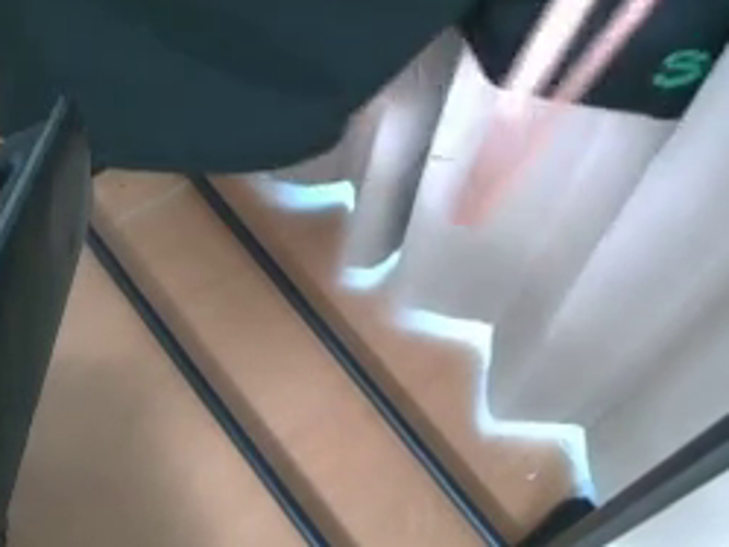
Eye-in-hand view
[request] Which of pixel (174, 364) and pixel (636, 258) is the camera farther from?
[reply] pixel (174, 364)
[request] Distance from camera to pixel (364, 507): does it exceed 2000 millimetres? (yes/no)
[reply] no
[request] Tell me which of pixel (297, 182) and pixel (48, 527) is more distant from the lens.
[reply] pixel (297, 182)
[request] For this image, determine the depth of pixel (341, 527).
[reply] 1118 millimetres
[request] Using depth, how far is pixel (364, 507) from pixel (636, 258)?
[reply] 487 millimetres
